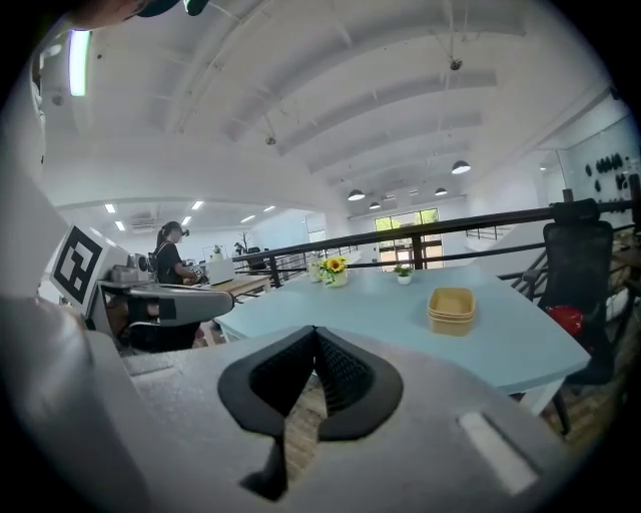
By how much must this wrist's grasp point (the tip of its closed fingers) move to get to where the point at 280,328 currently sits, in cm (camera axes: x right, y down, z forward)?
(-11.9, 20.7, 37.4)

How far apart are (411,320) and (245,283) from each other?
141.2 centimetres

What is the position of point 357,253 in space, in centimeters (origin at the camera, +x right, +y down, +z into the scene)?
(190.6, 6.8, 713.1)

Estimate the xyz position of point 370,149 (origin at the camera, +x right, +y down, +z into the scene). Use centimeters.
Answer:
(154.6, -302.4, 381.0)

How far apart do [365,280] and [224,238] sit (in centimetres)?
589.6

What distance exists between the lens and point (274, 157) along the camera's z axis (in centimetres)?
383.0

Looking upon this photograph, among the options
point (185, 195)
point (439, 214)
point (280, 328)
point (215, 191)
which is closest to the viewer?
point (280, 328)

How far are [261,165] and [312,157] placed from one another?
1.721m

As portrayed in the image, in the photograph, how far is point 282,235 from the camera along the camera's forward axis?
6.112m

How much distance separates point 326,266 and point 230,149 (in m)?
3.839

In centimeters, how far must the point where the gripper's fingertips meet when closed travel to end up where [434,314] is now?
35.2

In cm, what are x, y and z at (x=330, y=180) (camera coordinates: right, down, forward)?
(49.4, -282.6, 560.6)

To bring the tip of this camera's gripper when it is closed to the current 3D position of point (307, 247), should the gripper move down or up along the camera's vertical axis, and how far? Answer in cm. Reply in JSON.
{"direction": "up", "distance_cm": 9.5}

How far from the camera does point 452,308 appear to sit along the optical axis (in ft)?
1.137

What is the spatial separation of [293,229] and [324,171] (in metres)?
2.611

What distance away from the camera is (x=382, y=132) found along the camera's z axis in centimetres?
327.1

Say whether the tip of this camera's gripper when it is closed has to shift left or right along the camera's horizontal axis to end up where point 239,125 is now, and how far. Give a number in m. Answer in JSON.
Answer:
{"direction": "left", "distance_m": 1.632}

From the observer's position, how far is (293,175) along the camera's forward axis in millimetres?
4474

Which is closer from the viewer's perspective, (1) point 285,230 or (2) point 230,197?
(2) point 230,197

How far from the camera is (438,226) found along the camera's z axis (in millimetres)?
782

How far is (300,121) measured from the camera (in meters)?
2.835

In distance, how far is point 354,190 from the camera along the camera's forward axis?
436.7 cm

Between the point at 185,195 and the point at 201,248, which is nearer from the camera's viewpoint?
the point at 185,195

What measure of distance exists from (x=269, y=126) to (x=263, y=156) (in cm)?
140.0

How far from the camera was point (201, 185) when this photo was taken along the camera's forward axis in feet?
8.322

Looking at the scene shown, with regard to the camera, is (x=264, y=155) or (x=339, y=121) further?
(x=264, y=155)

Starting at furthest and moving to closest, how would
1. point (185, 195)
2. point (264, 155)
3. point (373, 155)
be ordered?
point (373, 155) → point (264, 155) → point (185, 195)
